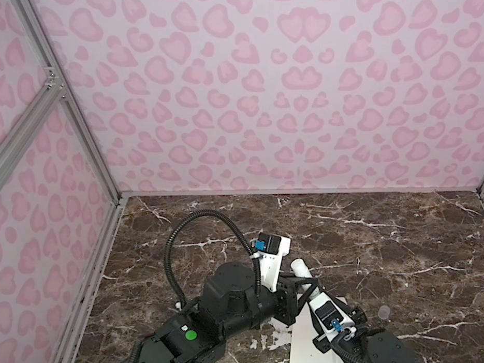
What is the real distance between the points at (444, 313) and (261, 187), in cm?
65.5
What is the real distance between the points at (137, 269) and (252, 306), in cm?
57.2
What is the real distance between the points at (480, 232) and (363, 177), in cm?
37.8
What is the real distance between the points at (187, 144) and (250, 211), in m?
0.272
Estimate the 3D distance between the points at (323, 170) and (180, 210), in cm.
46.3
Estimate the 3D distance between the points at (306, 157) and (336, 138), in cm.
11.0
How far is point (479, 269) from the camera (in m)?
1.048
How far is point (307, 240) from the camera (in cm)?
110.9
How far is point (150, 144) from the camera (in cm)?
113.1
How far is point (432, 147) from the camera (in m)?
1.154
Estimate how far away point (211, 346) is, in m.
0.543
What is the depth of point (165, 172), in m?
1.213
